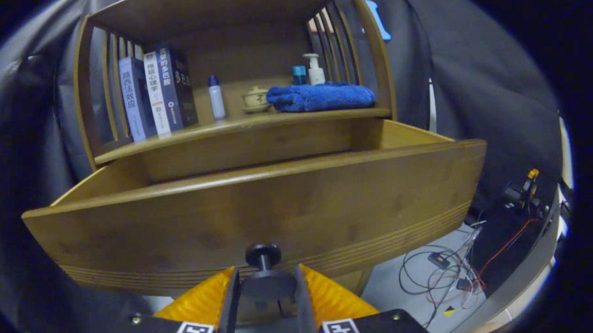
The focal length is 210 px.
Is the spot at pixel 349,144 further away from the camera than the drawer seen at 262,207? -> yes
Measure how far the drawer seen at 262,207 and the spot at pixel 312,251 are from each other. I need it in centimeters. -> 6.4 cm
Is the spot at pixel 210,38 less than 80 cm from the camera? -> yes
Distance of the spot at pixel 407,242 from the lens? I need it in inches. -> 7.3 in
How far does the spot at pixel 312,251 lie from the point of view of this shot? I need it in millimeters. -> 158 mm
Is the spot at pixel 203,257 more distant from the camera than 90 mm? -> yes
